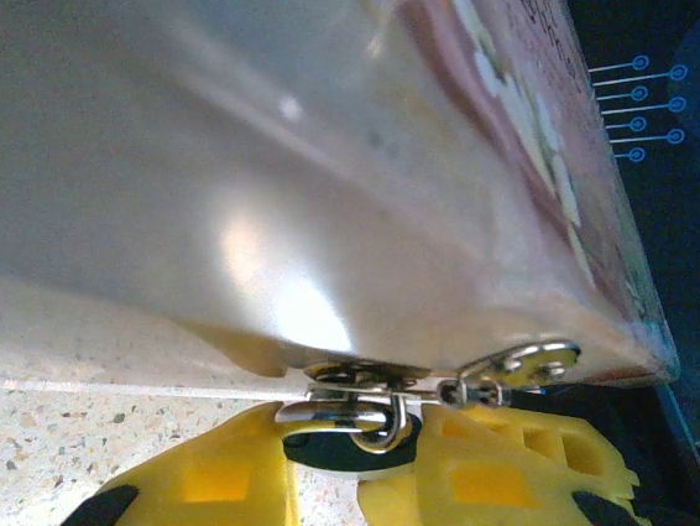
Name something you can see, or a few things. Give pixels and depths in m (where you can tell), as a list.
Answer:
- silvery hasp (521,363)
- padlock (350,423): 0.077 m

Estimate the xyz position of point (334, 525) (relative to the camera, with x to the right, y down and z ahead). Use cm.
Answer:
(-0.8, 14.0, 25.6)

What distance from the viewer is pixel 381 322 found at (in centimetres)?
6.0

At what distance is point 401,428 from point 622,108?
64.8cm

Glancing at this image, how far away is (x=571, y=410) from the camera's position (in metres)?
0.133

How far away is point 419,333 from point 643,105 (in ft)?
2.143

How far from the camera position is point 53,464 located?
0.457 ft

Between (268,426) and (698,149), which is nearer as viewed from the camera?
(268,426)

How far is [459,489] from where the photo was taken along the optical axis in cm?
7.0

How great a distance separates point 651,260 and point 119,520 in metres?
0.661

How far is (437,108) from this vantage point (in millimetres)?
46

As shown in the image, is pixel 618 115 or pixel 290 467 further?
pixel 618 115

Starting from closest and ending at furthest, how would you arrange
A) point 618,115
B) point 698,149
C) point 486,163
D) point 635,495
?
point 486,163, point 635,495, point 698,149, point 618,115

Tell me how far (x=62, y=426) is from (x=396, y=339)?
124 mm

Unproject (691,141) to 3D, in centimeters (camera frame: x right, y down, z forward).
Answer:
(39.7, -14.1, 55.4)

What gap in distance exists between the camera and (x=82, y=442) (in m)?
0.146

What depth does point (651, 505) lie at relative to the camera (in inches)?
4.76

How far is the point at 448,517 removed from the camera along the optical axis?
2.26 inches
